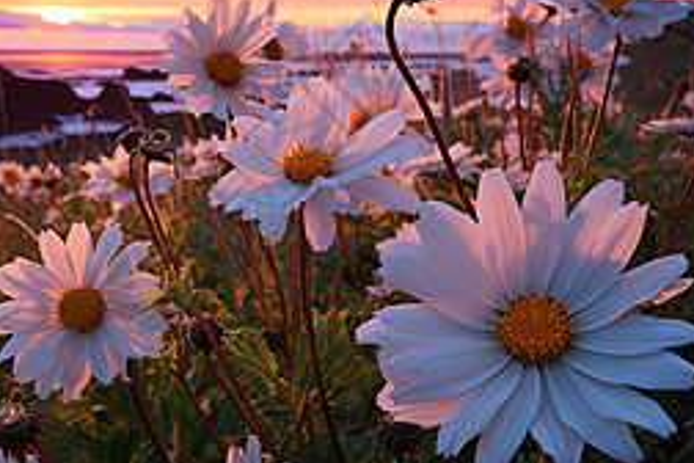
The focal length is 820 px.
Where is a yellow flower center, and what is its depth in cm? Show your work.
Pixel: (535, 329)
Opposite edges: (497, 323), (571, 334)
Apparent size = √((571 - 497)² + (334 - 323)²) = 75 px
Actual size ≈ 1.8 cm
Distance from the camera = focal length × actual size / apparent size = 820 × 1.8 / 75 = 19.7 cm
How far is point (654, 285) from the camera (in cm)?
18.5
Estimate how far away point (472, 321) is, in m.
0.195
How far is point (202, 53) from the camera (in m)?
0.334
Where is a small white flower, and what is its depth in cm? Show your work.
Pixel: (315, 163)
Opposite edges: (218, 180), (419, 147)
Apparent size = √((419 - 218)² + (180 - 147)²) = 204 px
Actual size ≈ 6.0 cm
Distance from the camera = focal length × actual size / apparent size = 820 × 6.0 / 204 = 24.1 cm
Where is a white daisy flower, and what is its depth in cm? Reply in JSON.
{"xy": [530, 326], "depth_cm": 19.1}
